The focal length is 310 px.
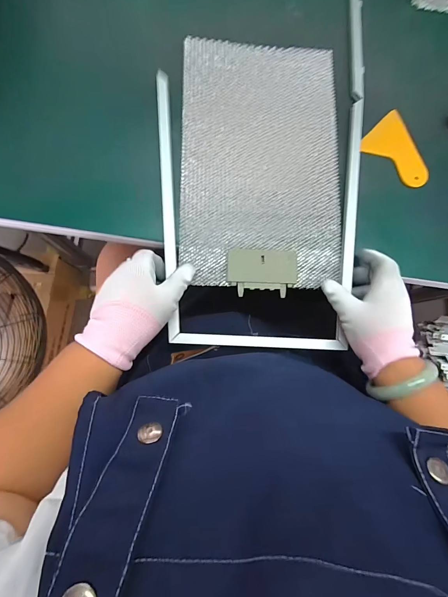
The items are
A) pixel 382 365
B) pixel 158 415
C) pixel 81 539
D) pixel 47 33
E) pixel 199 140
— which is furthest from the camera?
pixel 47 33

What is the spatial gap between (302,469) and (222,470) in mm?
49

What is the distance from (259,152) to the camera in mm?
408

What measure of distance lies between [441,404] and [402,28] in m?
0.515

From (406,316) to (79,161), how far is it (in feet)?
1.697

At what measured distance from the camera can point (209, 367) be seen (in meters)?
0.261

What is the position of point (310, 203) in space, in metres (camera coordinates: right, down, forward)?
(0.111, -0.123, 0.403)

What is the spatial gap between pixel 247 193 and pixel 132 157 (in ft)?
0.881

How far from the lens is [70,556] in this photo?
126 mm

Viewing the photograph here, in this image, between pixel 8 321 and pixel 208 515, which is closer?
pixel 208 515

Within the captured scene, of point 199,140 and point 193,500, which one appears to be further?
point 199,140

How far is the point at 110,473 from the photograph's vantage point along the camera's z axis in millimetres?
157

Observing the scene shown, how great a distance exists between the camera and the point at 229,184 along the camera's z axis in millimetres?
394

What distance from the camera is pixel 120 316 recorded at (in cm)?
29.6

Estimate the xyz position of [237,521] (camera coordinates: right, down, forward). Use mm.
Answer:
(7, 115, 161)

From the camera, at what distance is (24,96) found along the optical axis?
43.0 centimetres

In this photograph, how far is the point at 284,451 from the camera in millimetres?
196

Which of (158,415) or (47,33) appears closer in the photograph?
(158,415)

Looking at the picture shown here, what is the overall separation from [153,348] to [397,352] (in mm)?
279

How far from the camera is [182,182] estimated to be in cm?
38.4

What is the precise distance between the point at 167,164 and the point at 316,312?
0.927ft

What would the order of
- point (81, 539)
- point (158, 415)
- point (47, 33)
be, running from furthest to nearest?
point (47, 33), point (158, 415), point (81, 539)

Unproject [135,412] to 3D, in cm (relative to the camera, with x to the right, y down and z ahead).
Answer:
(-5.5, 7.0, 19.2)
